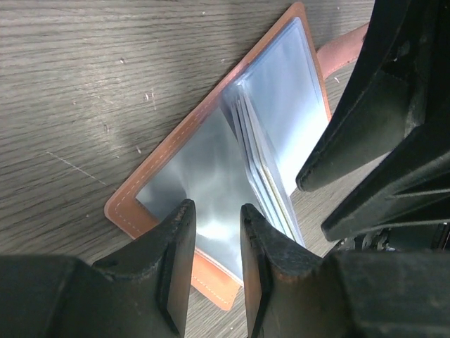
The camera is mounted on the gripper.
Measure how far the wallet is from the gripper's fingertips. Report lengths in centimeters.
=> 3.1 cm
